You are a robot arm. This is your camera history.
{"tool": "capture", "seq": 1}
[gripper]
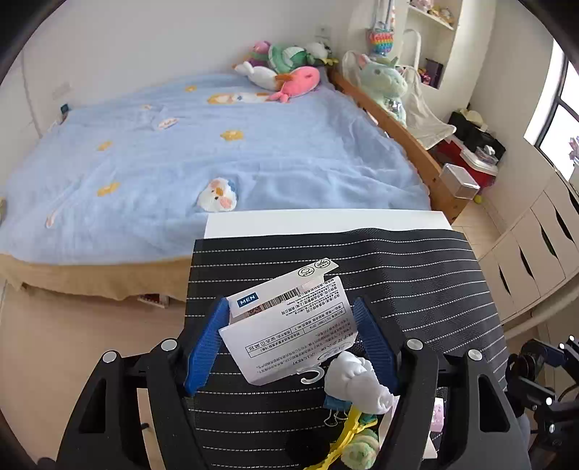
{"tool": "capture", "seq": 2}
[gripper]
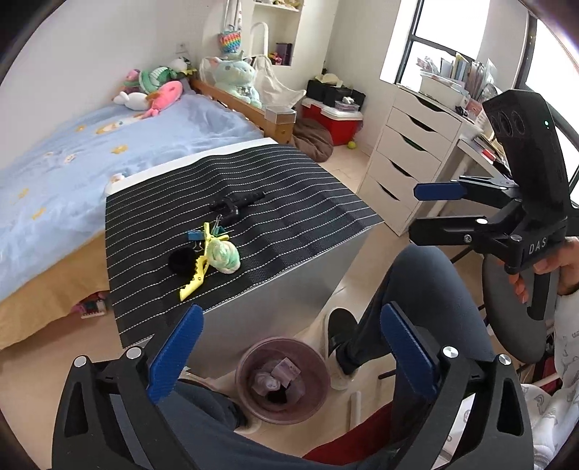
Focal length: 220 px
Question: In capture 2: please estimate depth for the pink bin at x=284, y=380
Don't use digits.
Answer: Fifty-five centimetres

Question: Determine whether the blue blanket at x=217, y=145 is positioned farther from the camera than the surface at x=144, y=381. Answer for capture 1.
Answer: Yes

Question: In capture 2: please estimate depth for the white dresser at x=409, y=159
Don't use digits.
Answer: Eighty-six centimetres

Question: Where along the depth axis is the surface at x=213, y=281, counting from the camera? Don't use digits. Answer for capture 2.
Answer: Twenty-five centimetres

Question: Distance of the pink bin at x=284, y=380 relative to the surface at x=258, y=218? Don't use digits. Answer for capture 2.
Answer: Forty-eight centimetres

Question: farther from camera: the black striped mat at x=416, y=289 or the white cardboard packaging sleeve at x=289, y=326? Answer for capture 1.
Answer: The black striped mat

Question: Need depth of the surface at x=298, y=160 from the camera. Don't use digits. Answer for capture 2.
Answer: Forty-five centimetres

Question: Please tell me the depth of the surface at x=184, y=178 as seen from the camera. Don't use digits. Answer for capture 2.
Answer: Thirty-six centimetres

